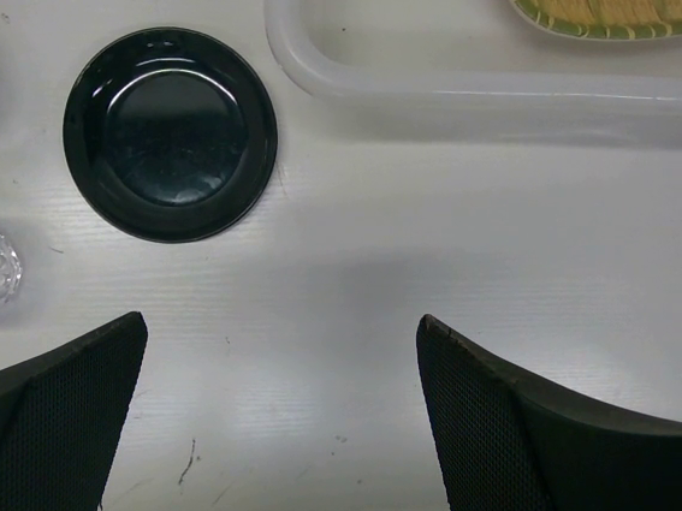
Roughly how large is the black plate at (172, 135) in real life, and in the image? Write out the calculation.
Physical size ≈ 14.6 cm
Opposite edges: (94, 60), (245, 211)
Apparent size = √((245 − 94)² + (211 − 60)²) = 214 px
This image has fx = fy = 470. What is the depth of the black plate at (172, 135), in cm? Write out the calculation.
Distance from the camera = focal length × physical size ÷ apparent size = 470 × 14.6 ÷ 214 = 32.1 cm
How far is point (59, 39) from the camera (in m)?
0.34
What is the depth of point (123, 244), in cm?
35.5
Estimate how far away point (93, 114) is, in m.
0.33
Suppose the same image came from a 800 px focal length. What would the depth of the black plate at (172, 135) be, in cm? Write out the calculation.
Distance from the camera = focal length × physical size ÷ apparent size = 800 × 14.6 ÷ 214 = 54.6 cm
